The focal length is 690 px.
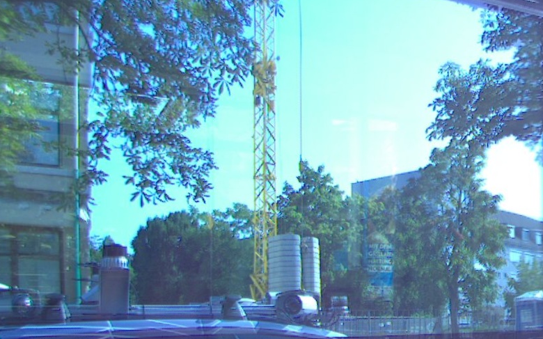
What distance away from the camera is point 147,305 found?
4.04m

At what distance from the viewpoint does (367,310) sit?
2270mm

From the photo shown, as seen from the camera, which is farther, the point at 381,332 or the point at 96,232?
the point at 96,232

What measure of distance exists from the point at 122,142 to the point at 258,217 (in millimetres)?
2557

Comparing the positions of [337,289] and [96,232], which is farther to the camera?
[96,232]

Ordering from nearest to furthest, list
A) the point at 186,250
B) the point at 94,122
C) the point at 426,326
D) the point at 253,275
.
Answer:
the point at 186,250 → the point at 253,275 → the point at 426,326 → the point at 94,122

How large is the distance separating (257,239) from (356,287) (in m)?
0.79

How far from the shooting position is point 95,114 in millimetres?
4099

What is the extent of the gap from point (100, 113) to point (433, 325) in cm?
271

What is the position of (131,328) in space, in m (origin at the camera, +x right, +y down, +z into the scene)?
(-0.78, 0.87, 3.98)

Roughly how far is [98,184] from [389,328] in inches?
96.0

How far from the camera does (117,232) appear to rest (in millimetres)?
4044

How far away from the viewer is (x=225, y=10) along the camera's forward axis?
1.80 m

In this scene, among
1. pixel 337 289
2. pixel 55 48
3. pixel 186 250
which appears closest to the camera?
pixel 186 250

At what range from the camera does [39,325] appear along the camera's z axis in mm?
3904

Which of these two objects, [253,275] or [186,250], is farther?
[253,275]

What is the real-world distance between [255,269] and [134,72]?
2.77m

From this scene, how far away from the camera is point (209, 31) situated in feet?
5.56

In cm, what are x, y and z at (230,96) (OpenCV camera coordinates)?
(-9, -16, 173)

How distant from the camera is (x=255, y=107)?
1678 mm

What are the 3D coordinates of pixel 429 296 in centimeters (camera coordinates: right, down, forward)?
(48, 37, 203)

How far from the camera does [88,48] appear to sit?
388 centimetres

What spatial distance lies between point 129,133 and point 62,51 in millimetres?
511
